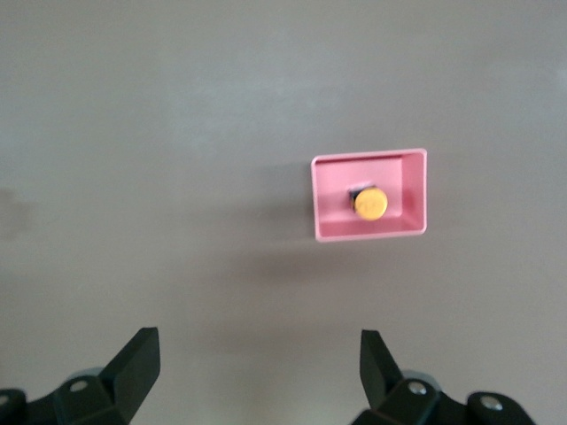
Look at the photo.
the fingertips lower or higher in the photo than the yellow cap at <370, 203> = lower
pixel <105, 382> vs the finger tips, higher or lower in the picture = lower
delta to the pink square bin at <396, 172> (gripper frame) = 0.174 m to the right, 0.081 m up, 0.342 m forward
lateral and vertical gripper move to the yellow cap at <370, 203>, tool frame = 0.118 m to the right, 0.042 m up
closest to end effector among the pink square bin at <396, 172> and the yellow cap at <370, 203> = yellow cap
